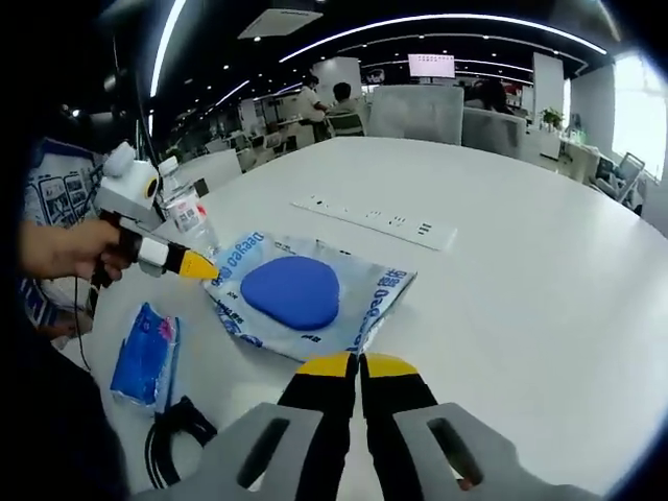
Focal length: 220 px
1. As seen in the photo, which lies farther from the camera: point (380, 338) or point (386, 78)?
point (386, 78)
2. As seen in the photo, which lies farther from the camera: point (362, 161) or point (292, 113)?
point (292, 113)
3. As seen in the photo, which lies farther from the camera: point (439, 281) or point (209, 151)?
point (209, 151)
4. distance from camera to point (415, 349)? Round it. Spell it out.
seventeen centimetres
5. Quick check: how far is point (415, 349) from point (439, 281)? Round it. Spell it out.
nine centimetres
6. how far is point (292, 113) from point (386, 78) in real life
Round it. Spell it out.
two hundred fifty-five centimetres
7. What's the length of the vector from point (380, 338) to point (362, 161)? Round it. Spell it out.
fifty-four centimetres
